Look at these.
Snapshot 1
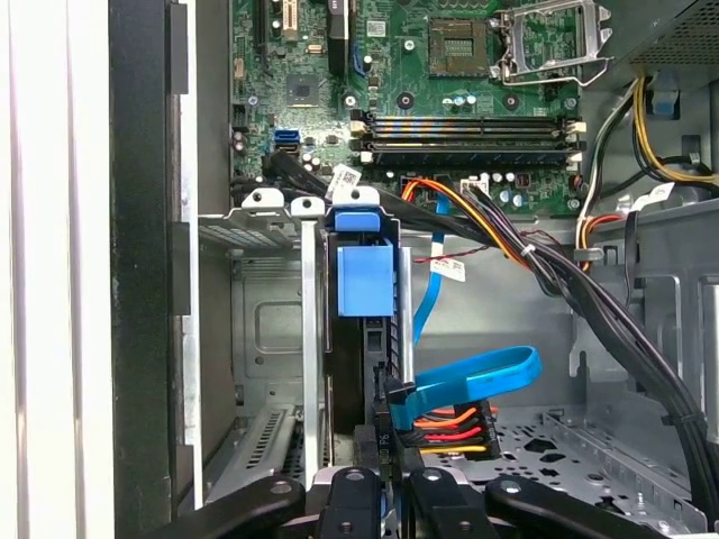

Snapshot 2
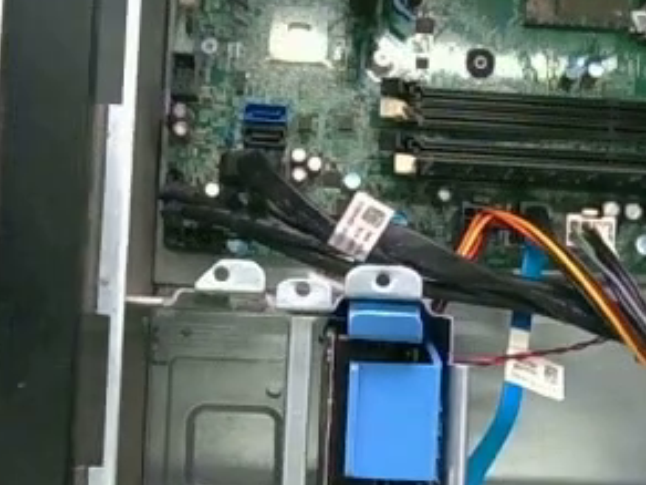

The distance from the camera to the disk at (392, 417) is 19 centimeters.
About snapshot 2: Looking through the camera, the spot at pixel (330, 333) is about 20 centimeters away.
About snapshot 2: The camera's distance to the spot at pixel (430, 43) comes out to 35 centimeters.
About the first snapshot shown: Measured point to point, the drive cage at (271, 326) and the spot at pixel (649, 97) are 33 centimeters apart.
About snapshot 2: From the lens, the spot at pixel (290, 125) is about 34 centimeters away.
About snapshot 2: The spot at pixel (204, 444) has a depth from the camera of 35 centimeters.
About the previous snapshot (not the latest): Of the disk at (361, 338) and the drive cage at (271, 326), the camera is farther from the drive cage.
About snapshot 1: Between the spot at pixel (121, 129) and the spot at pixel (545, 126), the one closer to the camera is the spot at pixel (121, 129).
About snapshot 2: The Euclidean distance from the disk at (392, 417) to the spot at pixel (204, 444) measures 17 centimeters.
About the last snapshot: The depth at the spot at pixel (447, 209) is 34 centimeters.
